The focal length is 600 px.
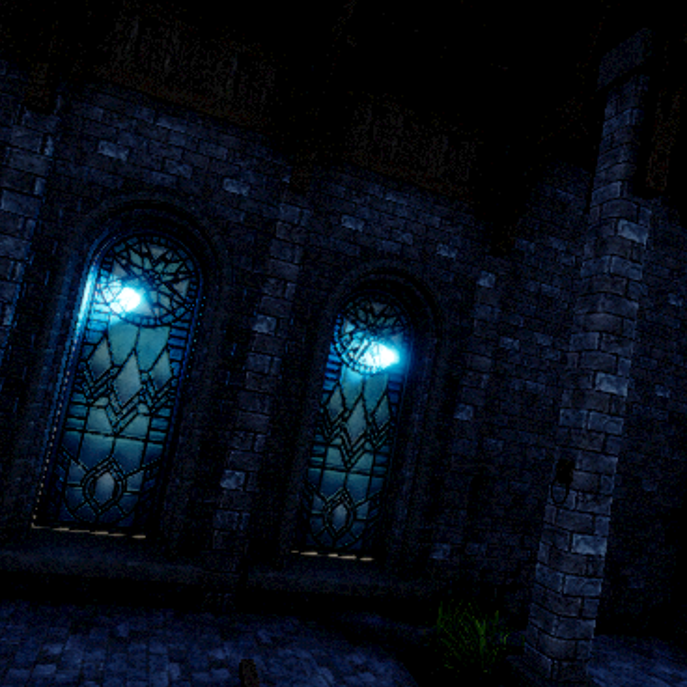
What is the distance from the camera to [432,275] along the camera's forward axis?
27.4 ft

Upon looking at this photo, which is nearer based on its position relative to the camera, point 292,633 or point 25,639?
point 25,639

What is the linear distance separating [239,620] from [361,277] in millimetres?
4471

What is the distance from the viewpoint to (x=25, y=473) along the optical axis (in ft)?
21.7

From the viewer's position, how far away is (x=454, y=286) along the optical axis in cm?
847

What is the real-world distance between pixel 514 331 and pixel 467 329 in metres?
0.79

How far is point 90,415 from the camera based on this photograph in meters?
7.32

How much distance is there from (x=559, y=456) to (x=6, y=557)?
18.9 ft

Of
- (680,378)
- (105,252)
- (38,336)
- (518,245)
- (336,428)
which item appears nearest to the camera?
(38,336)

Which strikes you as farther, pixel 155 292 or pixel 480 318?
pixel 480 318

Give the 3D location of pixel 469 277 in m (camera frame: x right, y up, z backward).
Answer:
(1.84, 0.95, -8.55)

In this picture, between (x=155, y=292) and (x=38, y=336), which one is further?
(x=155, y=292)

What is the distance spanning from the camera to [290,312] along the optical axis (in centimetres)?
767

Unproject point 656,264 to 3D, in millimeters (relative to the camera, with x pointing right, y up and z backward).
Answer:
(5190, 1306, -9627)

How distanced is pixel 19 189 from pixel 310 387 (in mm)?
3910

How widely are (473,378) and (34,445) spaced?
5529mm

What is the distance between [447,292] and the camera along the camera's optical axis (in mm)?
8425

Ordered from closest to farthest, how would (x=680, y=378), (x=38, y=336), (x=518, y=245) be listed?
(x=38, y=336) < (x=518, y=245) < (x=680, y=378)

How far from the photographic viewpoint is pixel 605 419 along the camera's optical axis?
5.75 metres

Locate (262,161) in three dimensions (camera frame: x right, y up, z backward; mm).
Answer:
(-999, 2303, -7733)

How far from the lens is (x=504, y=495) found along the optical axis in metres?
8.52

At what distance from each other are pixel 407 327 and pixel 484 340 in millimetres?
1115

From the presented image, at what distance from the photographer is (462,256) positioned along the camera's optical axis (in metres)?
8.53
